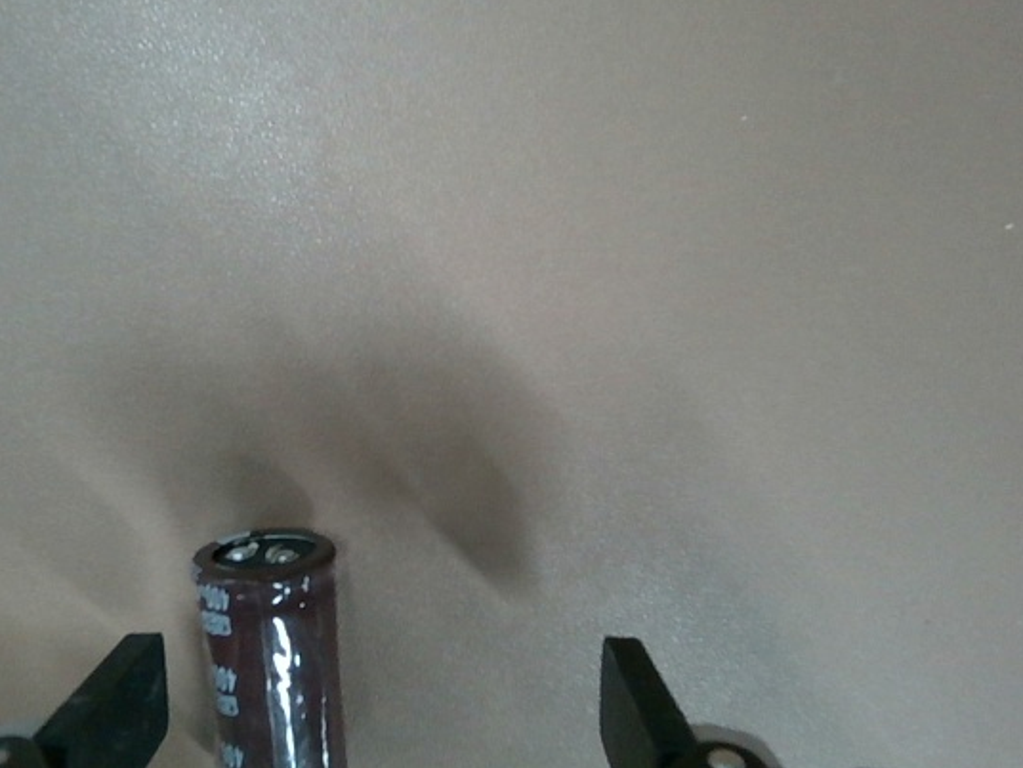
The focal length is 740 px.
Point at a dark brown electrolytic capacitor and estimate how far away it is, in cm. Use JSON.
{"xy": [273, 686], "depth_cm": 14.4}
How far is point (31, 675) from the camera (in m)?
0.168
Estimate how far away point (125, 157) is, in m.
0.153
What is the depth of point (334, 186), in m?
0.158
